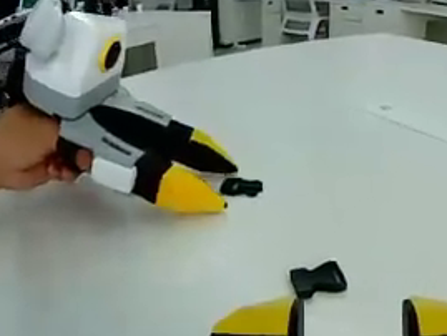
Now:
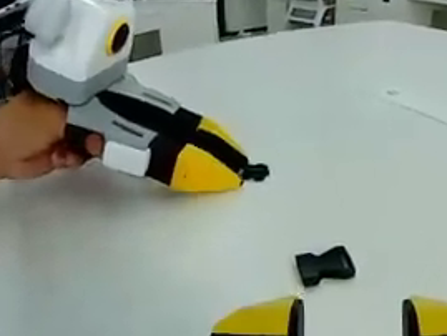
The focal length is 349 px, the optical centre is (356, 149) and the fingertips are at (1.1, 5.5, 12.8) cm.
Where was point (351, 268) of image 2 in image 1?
[343, 282]
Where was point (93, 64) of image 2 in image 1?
[87, 80]
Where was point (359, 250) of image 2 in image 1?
[352, 263]
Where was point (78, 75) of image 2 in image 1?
[73, 91]
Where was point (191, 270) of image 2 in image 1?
[185, 285]
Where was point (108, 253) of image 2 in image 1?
[103, 267]
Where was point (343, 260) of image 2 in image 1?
[335, 274]
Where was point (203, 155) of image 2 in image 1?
[188, 175]
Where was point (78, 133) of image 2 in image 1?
[70, 148]
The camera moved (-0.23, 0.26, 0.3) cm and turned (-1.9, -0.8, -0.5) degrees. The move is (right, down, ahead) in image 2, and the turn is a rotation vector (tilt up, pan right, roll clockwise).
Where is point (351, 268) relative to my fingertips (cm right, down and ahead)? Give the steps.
Match in image 1: (343, 282)
Lens distortion: small
With the camera's turn undone = (343, 282) rotated by (1.9, 0.8, 0.5) degrees = (347, 269)
Parallax in x = 347 - 351 = -4 px, too small to triangulate
Depth by eye ≈ 17.5 cm
Right of the camera ≈ -0.3 cm
Down from the camera ≈ 6.2 cm
Offset = (right, down, depth) - fingertips = (-0.3, 6.2, 17.5) - (1.1, 5.5, 12.8) = (-1.4, 0.7, 4.7) cm
Between the fingers? no
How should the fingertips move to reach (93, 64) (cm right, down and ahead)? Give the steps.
Match in image 1: (87, 80)
Lens distortion: too large to triangulate
Depth by eye ≈ 17.3 cm
Right of the camera ≈ -17.0 cm
Down from the camera ≈ -5.5 cm
Offset = (right, down, depth) - fingertips = (-17.0, -5.5, 17.3) - (1.1, 5.5, 12.8) = (-18.1, -11.0, 4.5) cm
Between the fingers? no
